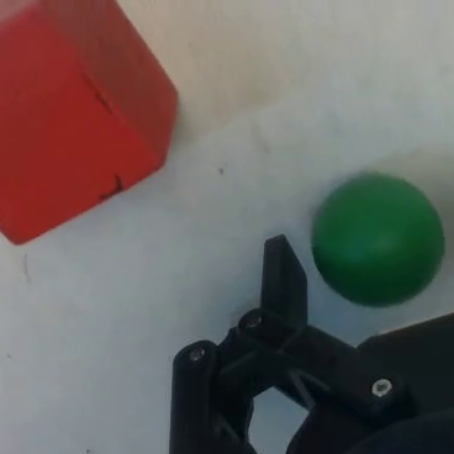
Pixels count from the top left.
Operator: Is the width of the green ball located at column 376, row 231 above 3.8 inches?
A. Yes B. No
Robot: B
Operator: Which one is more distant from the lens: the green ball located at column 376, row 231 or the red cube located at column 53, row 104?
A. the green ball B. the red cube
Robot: A
